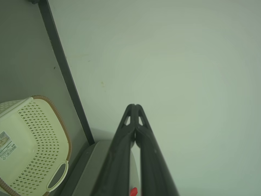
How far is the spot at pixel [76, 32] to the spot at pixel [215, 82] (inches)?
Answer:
24.1 inches.
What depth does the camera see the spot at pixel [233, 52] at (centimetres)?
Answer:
45.4 centimetres.
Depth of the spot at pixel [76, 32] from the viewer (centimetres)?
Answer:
57.9 centimetres.
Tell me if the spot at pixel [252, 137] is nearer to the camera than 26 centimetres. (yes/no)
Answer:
No.
